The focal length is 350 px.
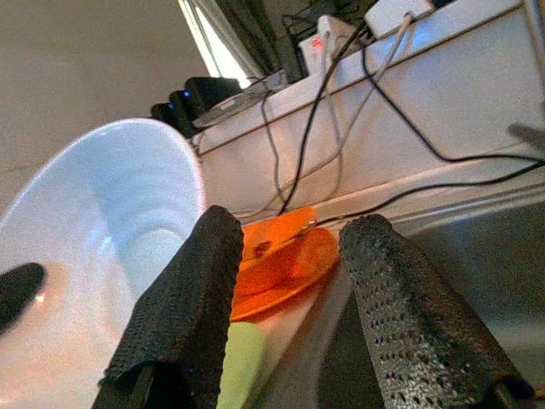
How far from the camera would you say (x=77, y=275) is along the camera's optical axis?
234 millimetres

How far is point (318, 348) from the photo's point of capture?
0.957ft

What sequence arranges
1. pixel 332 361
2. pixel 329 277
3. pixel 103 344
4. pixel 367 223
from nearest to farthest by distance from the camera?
pixel 367 223 < pixel 103 344 < pixel 332 361 < pixel 329 277

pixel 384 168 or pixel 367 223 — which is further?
pixel 384 168

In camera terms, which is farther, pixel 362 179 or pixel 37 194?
pixel 362 179

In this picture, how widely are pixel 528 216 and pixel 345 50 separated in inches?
12.50

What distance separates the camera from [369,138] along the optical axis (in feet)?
1.74

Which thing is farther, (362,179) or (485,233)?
(362,179)

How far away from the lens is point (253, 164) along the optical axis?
64.7cm

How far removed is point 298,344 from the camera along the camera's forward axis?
1.006 ft

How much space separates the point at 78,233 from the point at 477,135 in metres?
0.49

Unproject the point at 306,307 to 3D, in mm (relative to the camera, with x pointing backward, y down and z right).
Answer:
(-363, 115, 36)

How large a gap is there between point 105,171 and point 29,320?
104mm

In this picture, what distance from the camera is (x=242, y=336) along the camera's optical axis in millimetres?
331

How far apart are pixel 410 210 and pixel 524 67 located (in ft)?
0.74

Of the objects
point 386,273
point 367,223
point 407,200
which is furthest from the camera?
point 407,200

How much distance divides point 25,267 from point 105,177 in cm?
7.6

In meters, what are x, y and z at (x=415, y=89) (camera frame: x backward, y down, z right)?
(-0.480, -0.157, 0.202)

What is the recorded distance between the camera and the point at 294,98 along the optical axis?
1.808 feet

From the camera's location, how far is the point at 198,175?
167mm

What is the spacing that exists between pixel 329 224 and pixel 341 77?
233 mm

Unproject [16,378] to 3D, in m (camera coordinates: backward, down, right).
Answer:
(-0.192, 0.101, -0.145)

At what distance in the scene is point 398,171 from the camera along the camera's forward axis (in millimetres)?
531
